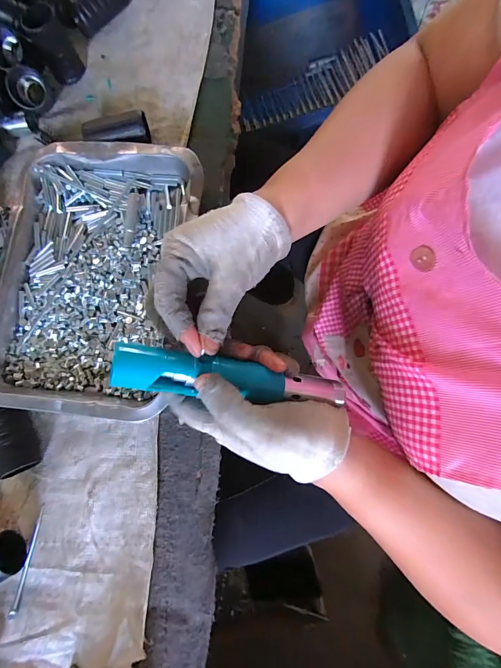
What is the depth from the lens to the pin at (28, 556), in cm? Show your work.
Opposite edges: (43, 508), (11, 618)
Real size parallel to the image plane: about 10.0 cm
Size in pixels = sqrt((43 - 11)^2 + (618 - 508)^2) = 115 px
Focal length: about 350 px
Depth = focal length * real size / size in pixels = 350 * 10.0 / 115 = 30.4 cm
